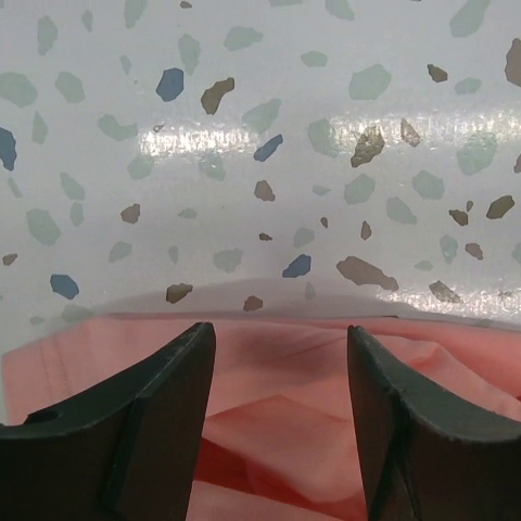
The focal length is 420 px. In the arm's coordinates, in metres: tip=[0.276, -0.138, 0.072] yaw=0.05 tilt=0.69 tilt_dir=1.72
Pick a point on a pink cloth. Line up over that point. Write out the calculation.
Pink cloth: pixel (278, 453)
Spot straight below the gripper: (295, 294)
Offset right in the image ≈ -0.005 m
Offset up in the image ≈ -0.066 m
Image right, in the arm's axes = (cos(yaw), sin(yaw)) = (cos(0.05), sin(0.05)) = (0.999, 0.050)
Image up, in the arm's axes = (-sin(yaw), cos(yaw)) = (-0.050, 0.999)
Move = offset right · image right + offset up · image up = -0.005 · (0.999, 0.050) + (-0.066) · (-0.050, 0.999) = (-0.002, -0.066) m
Target = tip + move = (0.276, -0.138) + (-0.002, -0.066) = (0.274, -0.204) m
Distance to move = √((-0.002)² + (-0.066)²) = 0.066 m
Lined up before moving (within 0.02 m)? 0.066 ≥ 0.02, so no
